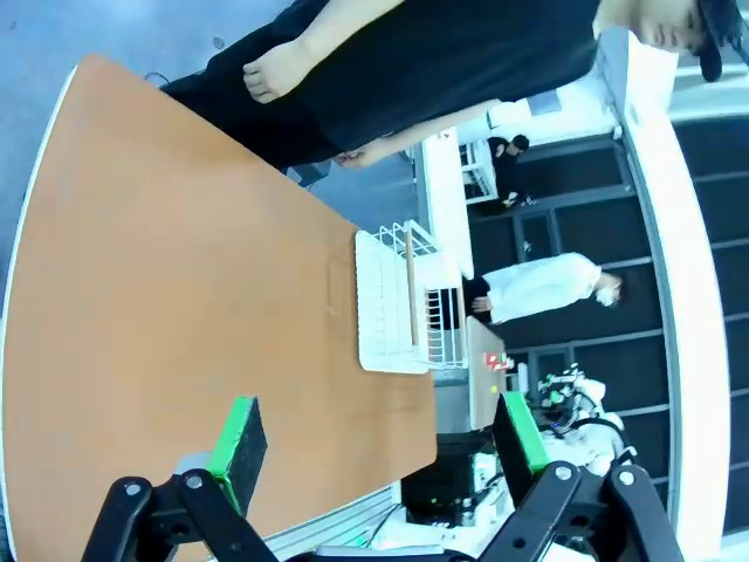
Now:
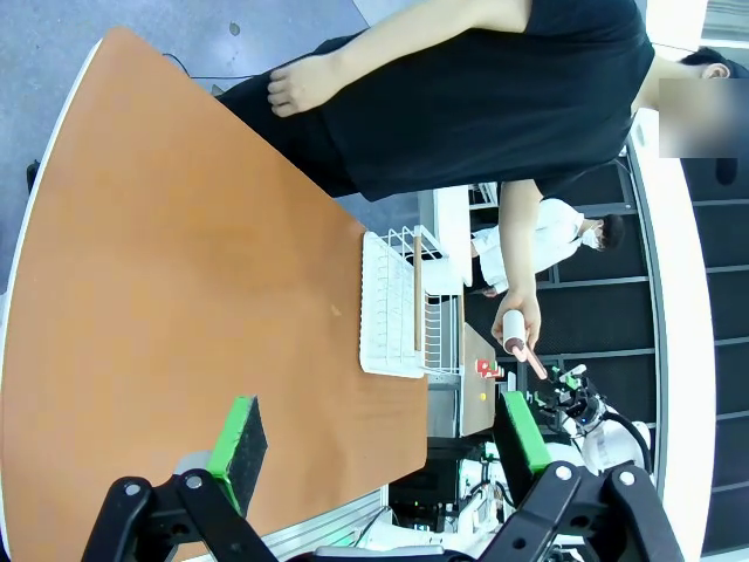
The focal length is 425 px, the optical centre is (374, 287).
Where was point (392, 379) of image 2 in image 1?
[395, 376]
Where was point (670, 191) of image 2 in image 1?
[667, 170]
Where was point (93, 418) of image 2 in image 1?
[92, 425]
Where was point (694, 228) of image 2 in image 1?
[696, 204]
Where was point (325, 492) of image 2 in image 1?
[332, 490]
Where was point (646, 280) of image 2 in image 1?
[650, 260]
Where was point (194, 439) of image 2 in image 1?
[194, 442]
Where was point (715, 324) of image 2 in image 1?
[724, 300]
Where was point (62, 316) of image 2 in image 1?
[58, 330]
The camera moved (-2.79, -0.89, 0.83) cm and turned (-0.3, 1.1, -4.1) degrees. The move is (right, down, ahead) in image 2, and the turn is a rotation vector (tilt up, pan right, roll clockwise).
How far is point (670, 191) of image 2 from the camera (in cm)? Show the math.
Match in image 1: (667, 170)
Lens distortion: too large to triangulate
Depth by eye ≈ 302.5 cm
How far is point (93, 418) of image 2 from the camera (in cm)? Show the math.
Match in image 1: (92, 425)
Lens distortion: too large to triangulate
Depth by eye ≈ 31.7 cm
